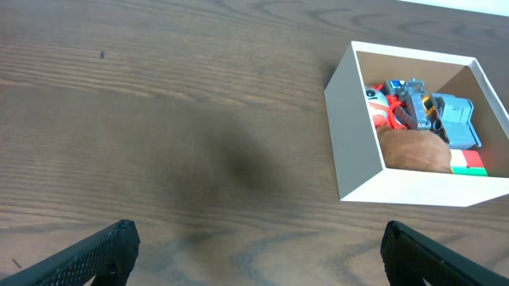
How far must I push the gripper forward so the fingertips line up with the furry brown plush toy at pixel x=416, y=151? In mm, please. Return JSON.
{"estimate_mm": 179}
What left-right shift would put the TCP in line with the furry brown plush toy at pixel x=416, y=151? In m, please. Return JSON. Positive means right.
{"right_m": 0.176}
